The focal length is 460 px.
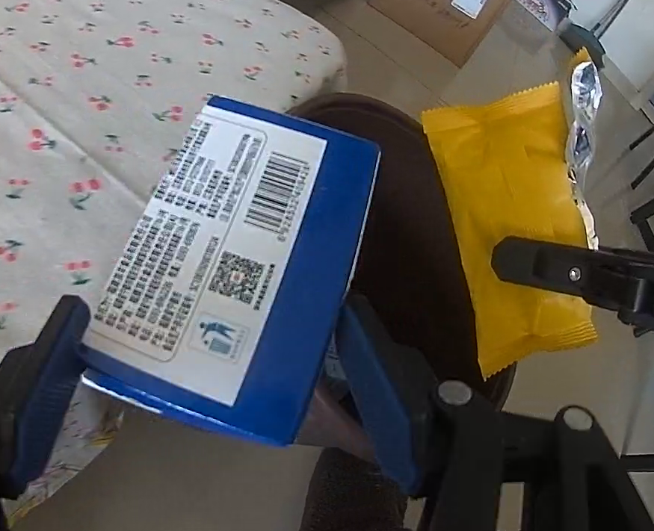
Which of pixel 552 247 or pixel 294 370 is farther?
pixel 552 247

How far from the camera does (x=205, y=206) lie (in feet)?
0.360

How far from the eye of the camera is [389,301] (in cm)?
46.7

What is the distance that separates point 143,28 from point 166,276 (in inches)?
9.82

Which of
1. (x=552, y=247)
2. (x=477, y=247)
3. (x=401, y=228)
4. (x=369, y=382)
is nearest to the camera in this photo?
(x=369, y=382)

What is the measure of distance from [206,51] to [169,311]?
0.803 feet

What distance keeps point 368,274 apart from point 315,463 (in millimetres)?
237

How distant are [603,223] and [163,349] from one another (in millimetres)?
1417

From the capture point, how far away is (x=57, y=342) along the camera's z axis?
81 mm

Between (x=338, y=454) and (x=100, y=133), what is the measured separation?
431mm

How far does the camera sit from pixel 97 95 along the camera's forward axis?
0.221 metres

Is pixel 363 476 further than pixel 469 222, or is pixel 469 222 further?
pixel 363 476

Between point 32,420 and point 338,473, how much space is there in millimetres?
467

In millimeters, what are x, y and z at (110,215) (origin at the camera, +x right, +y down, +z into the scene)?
(-98, -21, 192)

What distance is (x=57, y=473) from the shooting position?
278mm

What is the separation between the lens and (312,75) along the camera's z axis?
1.043ft

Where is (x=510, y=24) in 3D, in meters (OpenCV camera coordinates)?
(0.850, -0.964, 1.678)

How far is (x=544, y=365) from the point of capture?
2.611 feet

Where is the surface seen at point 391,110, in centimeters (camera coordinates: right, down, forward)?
(5.4, -11.8, 34.4)

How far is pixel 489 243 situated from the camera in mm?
188

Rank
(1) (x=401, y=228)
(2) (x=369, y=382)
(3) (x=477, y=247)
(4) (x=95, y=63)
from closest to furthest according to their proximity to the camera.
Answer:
(2) (x=369, y=382) → (3) (x=477, y=247) → (4) (x=95, y=63) → (1) (x=401, y=228)

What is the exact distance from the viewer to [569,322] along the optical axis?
0.572ft

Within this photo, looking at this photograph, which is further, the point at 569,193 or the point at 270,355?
the point at 569,193
